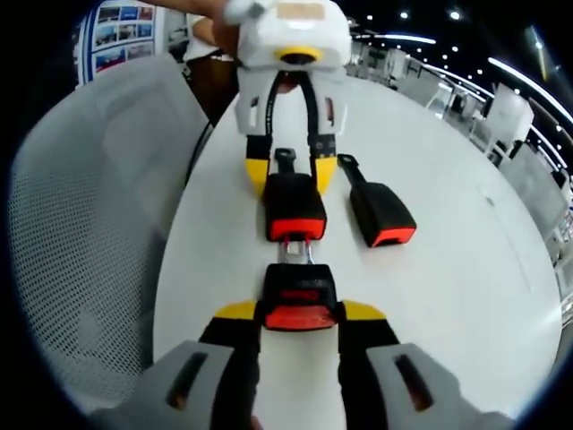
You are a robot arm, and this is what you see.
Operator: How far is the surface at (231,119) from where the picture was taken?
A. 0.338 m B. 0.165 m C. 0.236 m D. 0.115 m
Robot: A.
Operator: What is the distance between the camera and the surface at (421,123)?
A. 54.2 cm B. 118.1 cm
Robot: A.
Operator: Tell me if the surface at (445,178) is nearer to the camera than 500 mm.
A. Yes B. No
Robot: A.
